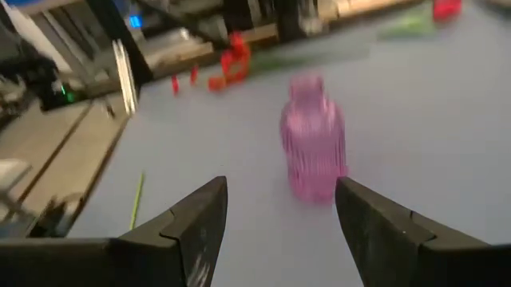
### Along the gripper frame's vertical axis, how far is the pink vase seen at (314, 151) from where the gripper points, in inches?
down 1.2 inches

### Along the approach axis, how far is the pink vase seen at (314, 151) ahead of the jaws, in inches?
approximately 4.5 inches

